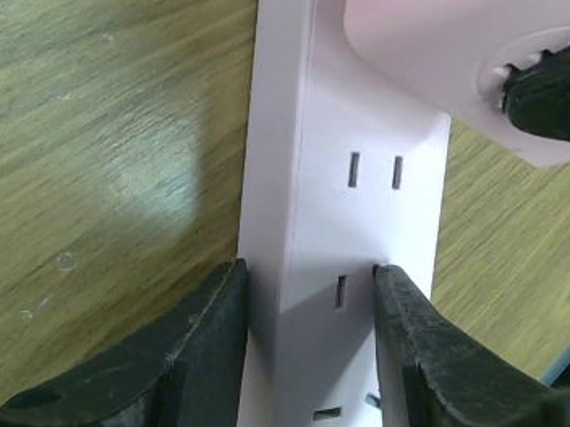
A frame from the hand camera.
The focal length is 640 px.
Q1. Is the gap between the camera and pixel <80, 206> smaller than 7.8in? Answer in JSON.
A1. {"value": true}

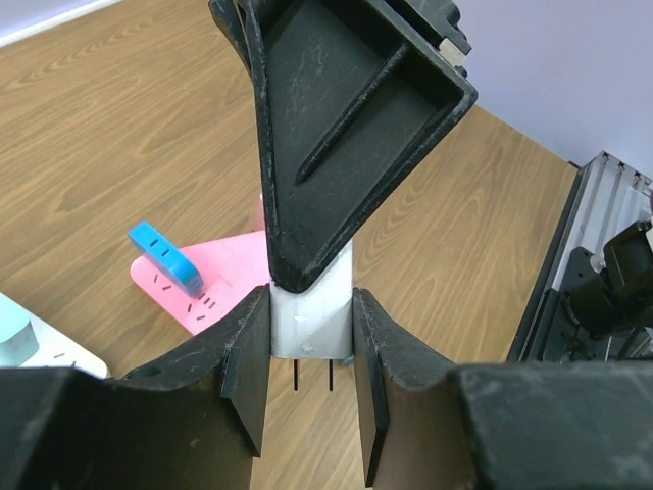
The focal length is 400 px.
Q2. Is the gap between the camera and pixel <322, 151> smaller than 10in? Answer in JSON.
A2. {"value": true}

